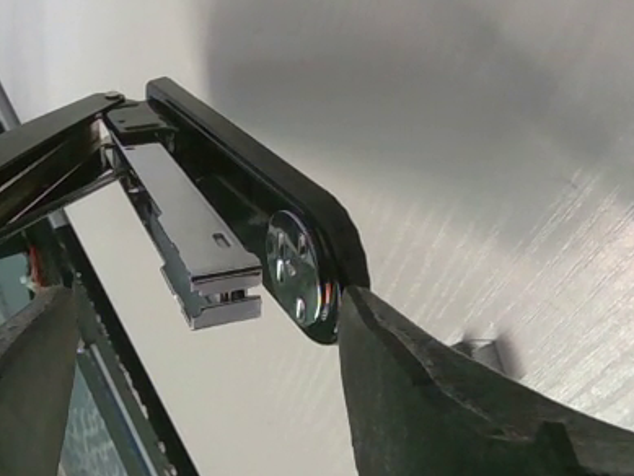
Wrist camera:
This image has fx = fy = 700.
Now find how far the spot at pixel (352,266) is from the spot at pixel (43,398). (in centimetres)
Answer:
Best guess: 7.1 centimetres.
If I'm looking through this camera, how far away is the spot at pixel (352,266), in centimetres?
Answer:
The depth is 15.4 centimetres.
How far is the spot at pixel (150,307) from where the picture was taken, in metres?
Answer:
The spot at pixel (150,307) sits about 0.414 metres away.
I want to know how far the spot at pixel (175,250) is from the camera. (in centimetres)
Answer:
I'd say 16.2 centimetres.
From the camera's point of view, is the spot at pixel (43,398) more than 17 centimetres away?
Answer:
no
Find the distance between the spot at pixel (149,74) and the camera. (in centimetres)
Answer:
Looks like 32.0 centimetres.
